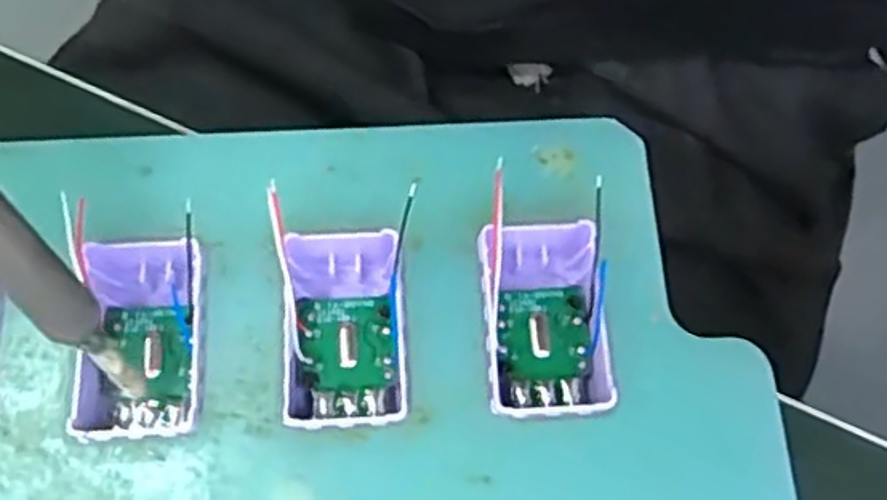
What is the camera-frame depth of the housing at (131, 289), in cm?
14.4
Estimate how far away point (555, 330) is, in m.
0.140
